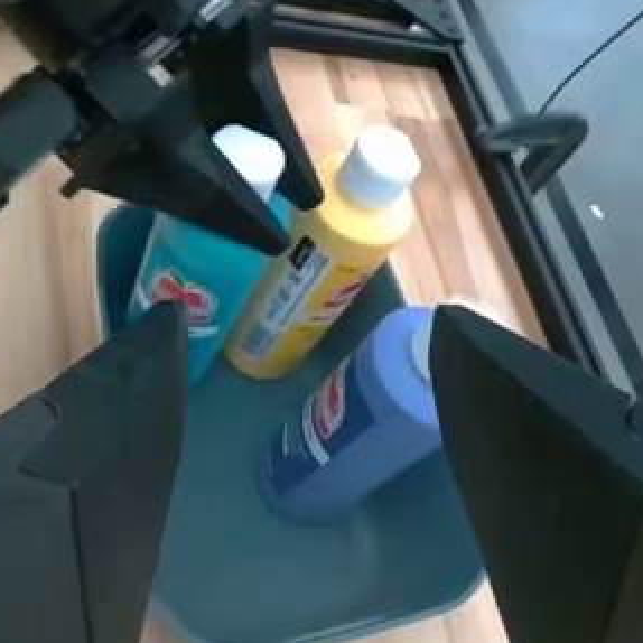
Let's figure out how wide the white cap near (377, 175) is.
=> Around 2.7 centimetres across.
Where along the depth axis is the white cap near (377, 175), counting from the camera?
=> It's roughly 27.9 centimetres from the lens.
As seen in the photo, which lies farther from the camera: the teal rectangular plastic tray near (272, 588) or the yellow bottle near (346, 234)?
=> It's the teal rectangular plastic tray.
The yellow bottle near (346, 234) to the white cap near (377, 175), how far?
=> Best guess: 2.7 centimetres.
